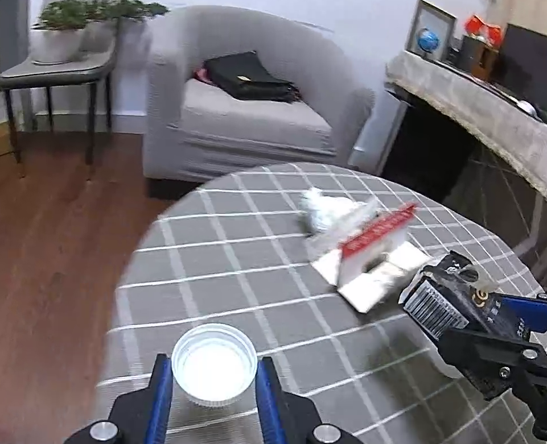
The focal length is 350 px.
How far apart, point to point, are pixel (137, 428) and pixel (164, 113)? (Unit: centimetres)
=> 100.2 centimetres
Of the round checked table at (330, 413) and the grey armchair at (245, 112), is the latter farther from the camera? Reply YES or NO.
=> YES
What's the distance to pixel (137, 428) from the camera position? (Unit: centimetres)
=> 6.9 centimetres
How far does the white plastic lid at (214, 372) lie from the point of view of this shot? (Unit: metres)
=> 0.113 metres
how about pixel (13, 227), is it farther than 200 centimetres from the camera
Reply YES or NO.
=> NO
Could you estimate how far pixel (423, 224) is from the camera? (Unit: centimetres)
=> 37.8 centimetres
